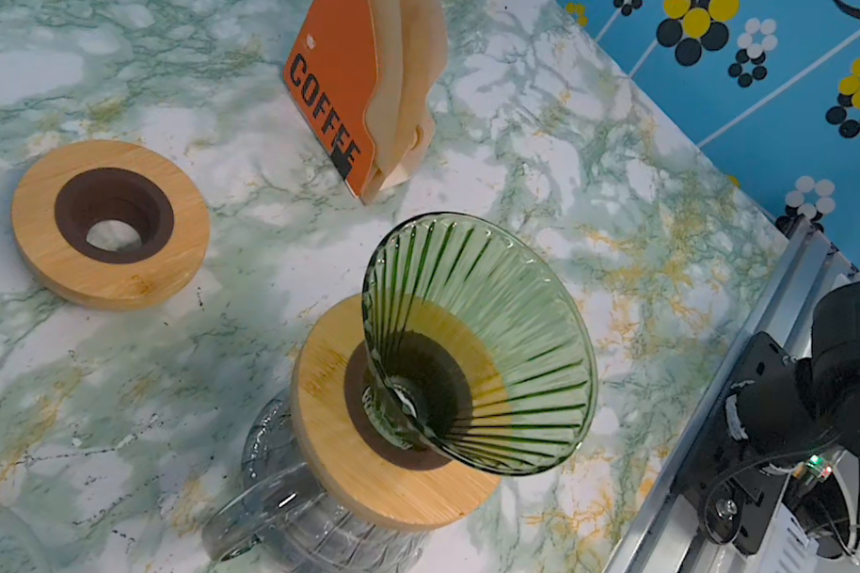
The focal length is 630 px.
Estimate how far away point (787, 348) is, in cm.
57.1
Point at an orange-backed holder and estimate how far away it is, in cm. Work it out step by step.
Pixel: (367, 58)
Edge pixels: (300, 30), (430, 87)
Size in pixels = √((430 − 300)² + (87 − 30)²) = 142 px
Real size ≈ 9.9 cm
Depth = focal length × real size ÷ size in pixels = 630 × 9.9 ÷ 142 = 43.9 cm
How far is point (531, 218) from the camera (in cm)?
52.1
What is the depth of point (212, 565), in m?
0.31
